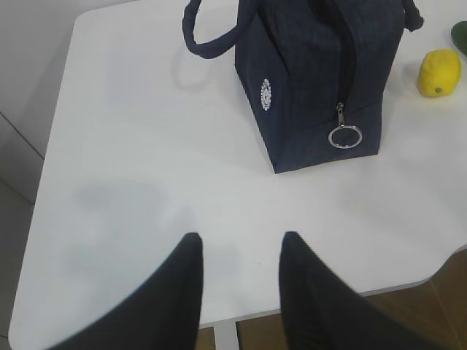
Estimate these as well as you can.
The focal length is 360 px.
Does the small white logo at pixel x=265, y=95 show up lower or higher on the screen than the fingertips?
Higher.
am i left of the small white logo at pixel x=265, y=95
Yep.
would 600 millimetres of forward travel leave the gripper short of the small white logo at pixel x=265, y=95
Nope.
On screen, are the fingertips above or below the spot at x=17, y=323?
Above.
